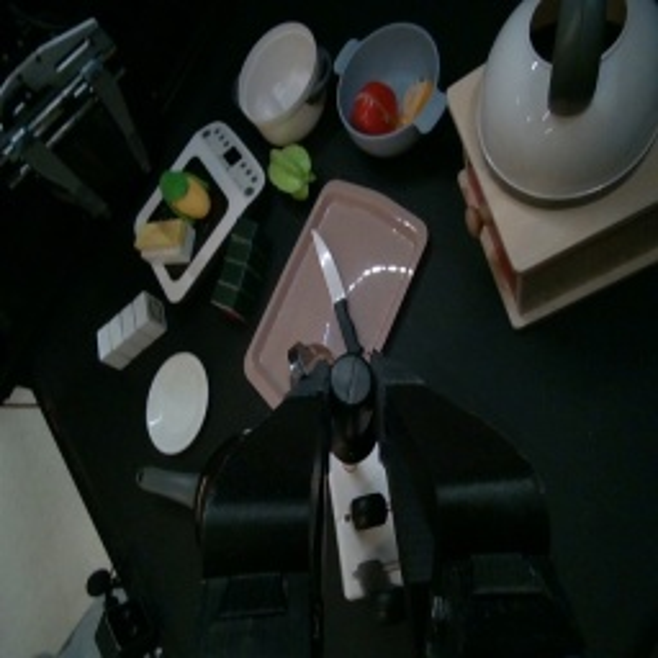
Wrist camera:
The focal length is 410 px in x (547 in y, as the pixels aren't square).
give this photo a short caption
robot gripper over toy kitchen items
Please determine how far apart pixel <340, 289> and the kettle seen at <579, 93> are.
about 278 millimeters
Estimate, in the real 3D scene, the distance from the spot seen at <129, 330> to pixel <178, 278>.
about 89 millimeters
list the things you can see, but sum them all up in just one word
kitchenware
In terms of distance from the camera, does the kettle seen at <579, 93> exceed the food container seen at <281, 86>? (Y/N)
N
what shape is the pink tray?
rectangle with rounded corners
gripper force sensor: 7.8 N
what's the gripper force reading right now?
7.8 N
